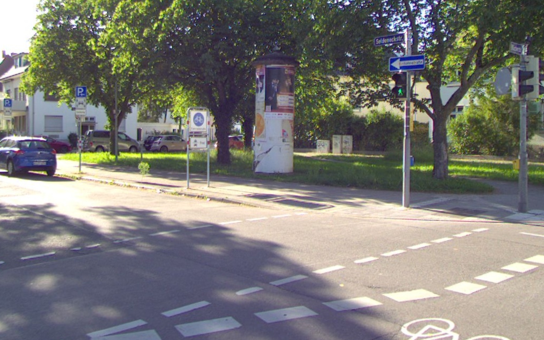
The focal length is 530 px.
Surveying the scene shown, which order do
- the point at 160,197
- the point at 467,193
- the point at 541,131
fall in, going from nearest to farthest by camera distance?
the point at 160,197 → the point at 467,193 → the point at 541,131

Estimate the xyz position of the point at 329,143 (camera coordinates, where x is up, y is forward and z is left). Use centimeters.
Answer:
(212, 4363, -461)

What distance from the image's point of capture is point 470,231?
8713mm

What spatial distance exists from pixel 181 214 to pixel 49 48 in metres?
25.4

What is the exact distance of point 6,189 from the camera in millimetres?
13469

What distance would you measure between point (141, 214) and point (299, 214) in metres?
2.98

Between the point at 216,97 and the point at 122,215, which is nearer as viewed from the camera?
the point at 122,215

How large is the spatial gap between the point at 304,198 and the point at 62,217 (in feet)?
18.3

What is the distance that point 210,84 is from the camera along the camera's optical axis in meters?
23.7

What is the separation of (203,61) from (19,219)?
42.1 feet

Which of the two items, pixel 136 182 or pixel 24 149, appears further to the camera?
pixel 24 149

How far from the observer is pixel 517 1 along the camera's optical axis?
12.7 m

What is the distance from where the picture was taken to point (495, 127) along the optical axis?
1339 inches

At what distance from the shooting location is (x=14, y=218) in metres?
9.16

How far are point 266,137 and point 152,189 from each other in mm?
5038

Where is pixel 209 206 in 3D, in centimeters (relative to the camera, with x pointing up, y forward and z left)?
(-73, 1101, 131)

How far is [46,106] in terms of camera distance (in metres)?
47.0

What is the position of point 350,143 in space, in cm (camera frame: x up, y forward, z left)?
(202, 4194, -600)

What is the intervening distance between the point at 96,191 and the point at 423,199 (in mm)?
7945

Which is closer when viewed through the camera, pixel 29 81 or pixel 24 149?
pixel 24 149

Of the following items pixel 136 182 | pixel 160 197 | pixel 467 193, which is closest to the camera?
pixel 160 197

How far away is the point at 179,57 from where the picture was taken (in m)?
19.7

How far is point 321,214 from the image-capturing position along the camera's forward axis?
1013cm
